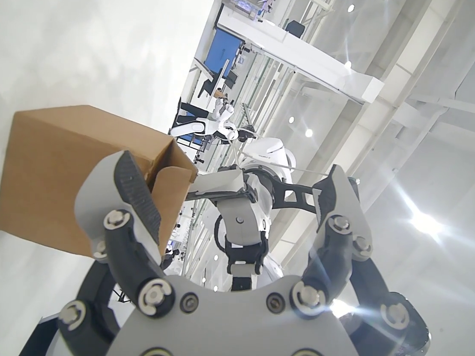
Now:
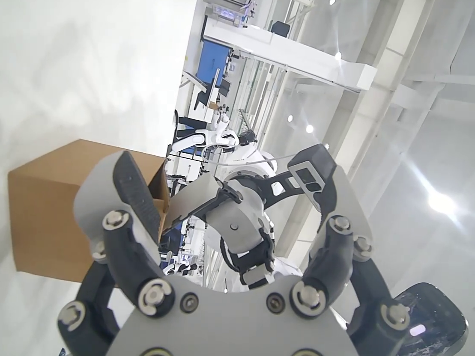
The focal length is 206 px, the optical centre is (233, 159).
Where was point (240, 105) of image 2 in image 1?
[243, 100]
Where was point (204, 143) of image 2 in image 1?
[203, 132]
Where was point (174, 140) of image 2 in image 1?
[174, 125]
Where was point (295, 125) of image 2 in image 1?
[295, 127]
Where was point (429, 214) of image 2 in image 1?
[411, 232]
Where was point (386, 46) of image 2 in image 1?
[396, 62]
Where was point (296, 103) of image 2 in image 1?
[299, 105]
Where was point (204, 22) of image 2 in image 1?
[220, 10]
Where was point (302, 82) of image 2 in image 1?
[308, 85]
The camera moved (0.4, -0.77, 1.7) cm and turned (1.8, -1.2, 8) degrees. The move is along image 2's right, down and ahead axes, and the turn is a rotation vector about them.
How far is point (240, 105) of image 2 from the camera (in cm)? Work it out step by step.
Match in image 1: (243, 100)
Lens distortion: small
With the camera's turn undone = (243, 100) rotated by (-1.8, 1.2, -8) degrees = (239, 106)
Parallax in x = 239 − 240 = -1 px, too small to triangulate
Depth ≈ 641.1 cm
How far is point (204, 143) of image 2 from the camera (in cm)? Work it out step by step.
Match in image 1: (203, 132)
Lens distortion: small
With the camera's turn undone = (203, 132) rotated by (-1.8, 1.2, -8) degrees = (204, 143)
Parallax in x = 204 − 204 = 0 px, too small to triangulate
Depth ≈ 300.0 cm
